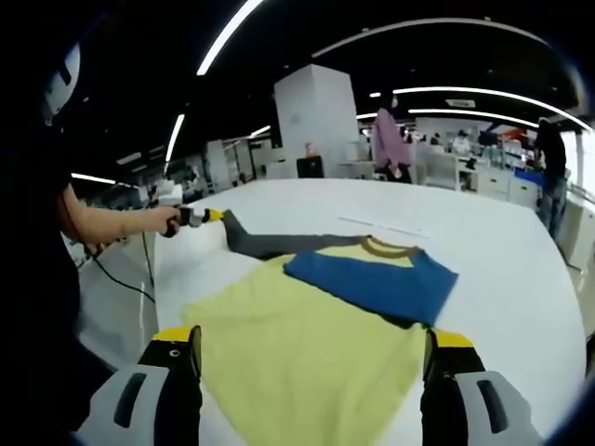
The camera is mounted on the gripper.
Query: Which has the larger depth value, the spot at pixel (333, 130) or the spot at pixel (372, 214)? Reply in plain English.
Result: Looks like the spot at pixel (333, 130).
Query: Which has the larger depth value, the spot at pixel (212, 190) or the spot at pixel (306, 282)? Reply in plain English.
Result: Looks like the spot at pixel (212, 190).
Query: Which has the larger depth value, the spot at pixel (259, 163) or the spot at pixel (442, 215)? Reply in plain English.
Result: Looks like the spot at pixel (259, 163).
